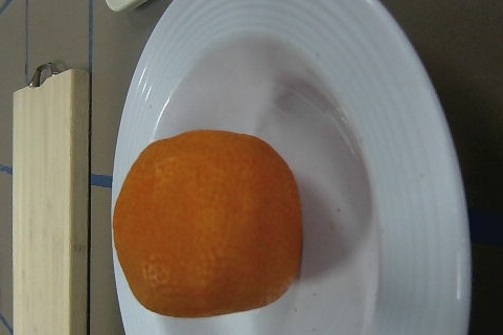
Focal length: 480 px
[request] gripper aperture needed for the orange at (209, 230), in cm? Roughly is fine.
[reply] 7
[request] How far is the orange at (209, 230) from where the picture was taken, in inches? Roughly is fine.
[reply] 6
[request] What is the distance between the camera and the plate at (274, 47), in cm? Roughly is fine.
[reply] 18
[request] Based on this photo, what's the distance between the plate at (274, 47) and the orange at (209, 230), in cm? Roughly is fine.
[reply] 7
